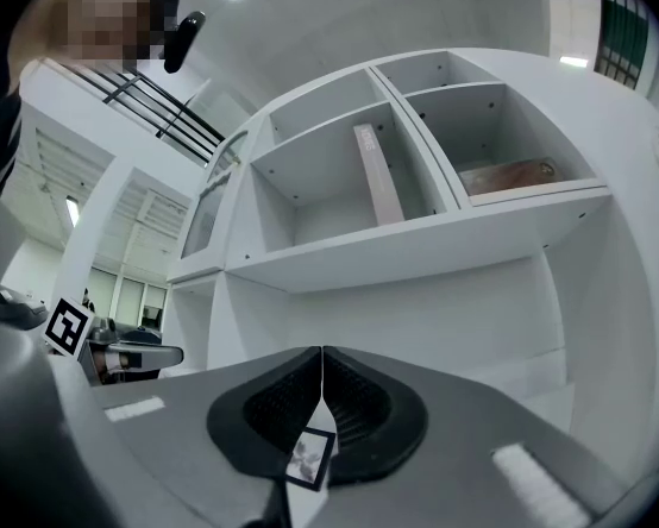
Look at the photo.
[INFO] the divider located at (x=430, y=149) depth value (centimetres): 23
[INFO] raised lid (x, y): not in this picture
